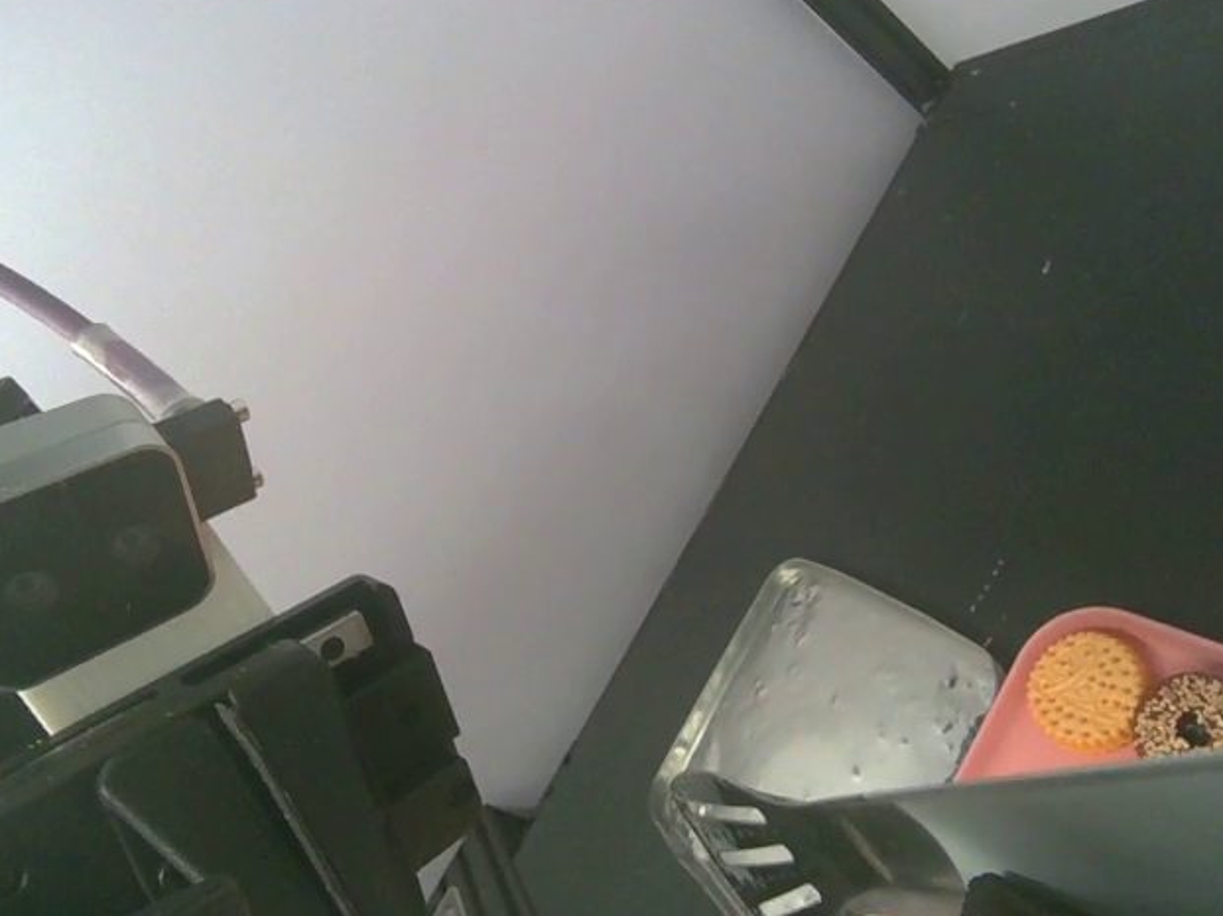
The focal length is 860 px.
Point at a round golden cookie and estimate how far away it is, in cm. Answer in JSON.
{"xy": [1088, 678], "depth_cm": 34.1}
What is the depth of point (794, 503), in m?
0.579
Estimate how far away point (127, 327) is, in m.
0.569
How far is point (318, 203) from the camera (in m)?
0.596
